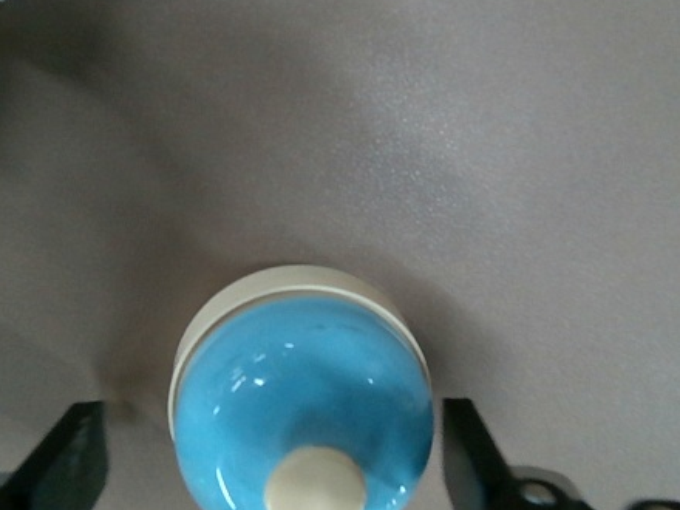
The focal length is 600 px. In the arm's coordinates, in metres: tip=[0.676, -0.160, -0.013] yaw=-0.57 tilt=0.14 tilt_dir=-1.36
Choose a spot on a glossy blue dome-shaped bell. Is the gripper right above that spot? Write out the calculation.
Glossy blue dome-shaped bell: pixel (300, 402)
Spot straight below the gripper: (273, 413)
Error right in the image ≈ 0.004 m
Error up in the image ≈ 0.027 m
Image right, in the arm's axes = (cos(yaw), sin(yaw)) = (cos(-0.57), sin(-0.57)) = (0.842, -0.540)
Image up, in the arm's axes = (-sin(yaw), cos(yaw)) = (0.540, 0.842)
Move = error right · image right + error up · image up = 0.004 · (0.842, -0.540) + 0.027 · (0.540, 0.842) = (0.018, 0.021) m
Target = tip + move = (0.676, -0.160) + (0.018, 0.021) = (0.694, -0.139) m
Length of the move = √(0.018² + 0.021²) = 0.028 m
Lined up (within 0.02 m)? 0.028 ≥ 0.02, so no
